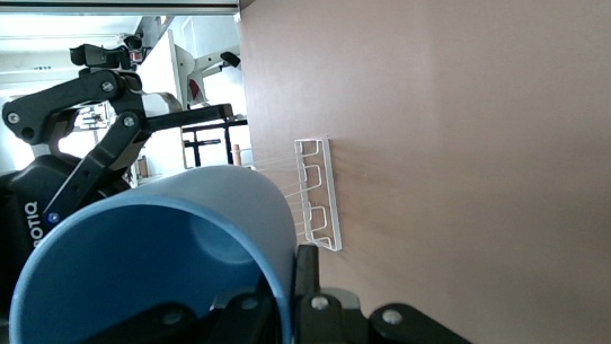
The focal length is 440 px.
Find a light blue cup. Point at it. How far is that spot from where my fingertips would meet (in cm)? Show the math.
Where the fingertips would meet: at (296, 272), depth ≈ 16.4 cm
Light blue cup: at (193, 236), depth ≈ 20.3 cm
Forward = object depth - fingertip depth = 20.3 - 16.4 = 3.9 cm
Right of the fingertips ≈ -5.1 cm
Down from the fingertips ≈ -0.3 cm
Straight-line distance = sqrt(forward^2 + right^2 + down^2) = sqrt(3.9^2 + (-5.1)^2 + (-0.3)^2) = 6.4 cm
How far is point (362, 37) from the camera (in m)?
0.75
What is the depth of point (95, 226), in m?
0.15
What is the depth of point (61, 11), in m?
1.05
